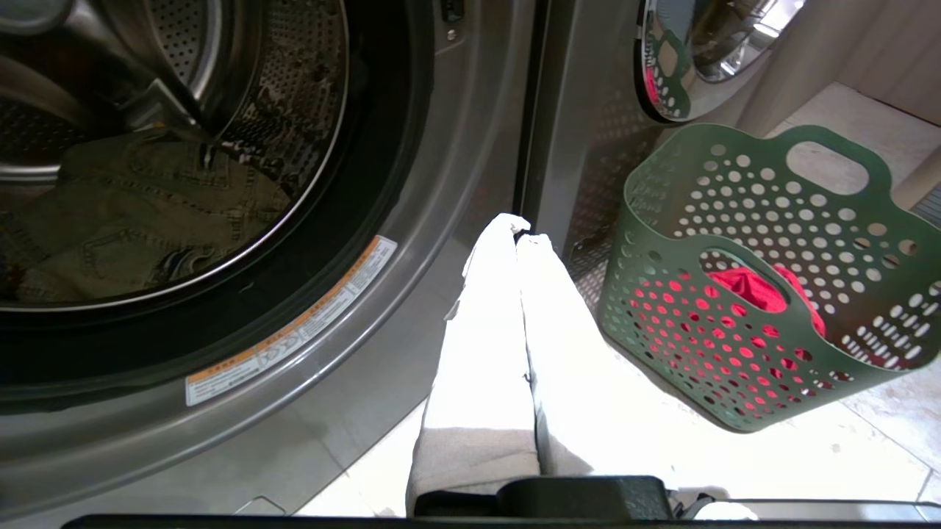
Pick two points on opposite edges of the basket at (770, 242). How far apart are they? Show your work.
Real span ≈ 40.5 cm
Edge pixels: (768, 424), (772, 138)
Apparent span = sqrt((772 - 768)^2 + (424 - 138)^2) = 286 px
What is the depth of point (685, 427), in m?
0.742
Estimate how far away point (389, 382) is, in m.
0.621
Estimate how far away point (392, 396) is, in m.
0.655
